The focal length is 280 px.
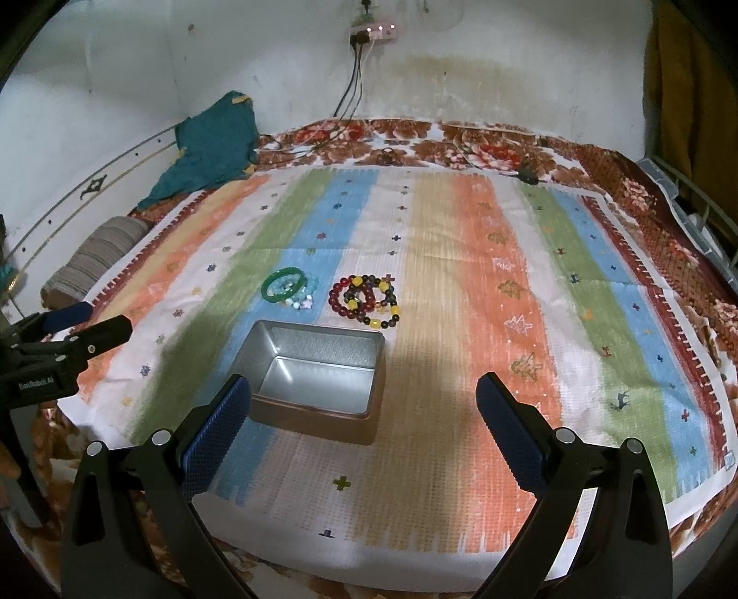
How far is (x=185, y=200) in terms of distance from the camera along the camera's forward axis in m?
0.758

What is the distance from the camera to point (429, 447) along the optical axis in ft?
0.802

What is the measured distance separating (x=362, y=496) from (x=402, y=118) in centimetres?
108.5

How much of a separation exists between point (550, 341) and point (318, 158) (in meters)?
0.834

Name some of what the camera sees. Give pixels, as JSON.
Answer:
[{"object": "bracelets", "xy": [365, 302]}]

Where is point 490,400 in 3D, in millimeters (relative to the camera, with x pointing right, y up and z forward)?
(47, -39, 98)

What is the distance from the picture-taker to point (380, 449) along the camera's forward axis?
9.66 inches

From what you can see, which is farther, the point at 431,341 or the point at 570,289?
the point at 570,289

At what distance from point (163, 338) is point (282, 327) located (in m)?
0.241

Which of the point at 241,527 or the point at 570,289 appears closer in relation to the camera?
the point at 241,527

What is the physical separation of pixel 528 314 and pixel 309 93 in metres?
1.079

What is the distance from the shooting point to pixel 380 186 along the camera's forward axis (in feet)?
2.135

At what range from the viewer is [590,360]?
0.285 metres

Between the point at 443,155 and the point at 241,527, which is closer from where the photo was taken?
the point at 241,527

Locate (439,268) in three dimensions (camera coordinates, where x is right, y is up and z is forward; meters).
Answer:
(0.109, 0.050, 0.425)

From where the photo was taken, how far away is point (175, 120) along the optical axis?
2.970 feet

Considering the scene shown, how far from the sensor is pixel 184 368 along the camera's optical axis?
1.049ft

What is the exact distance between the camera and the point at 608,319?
0.328m
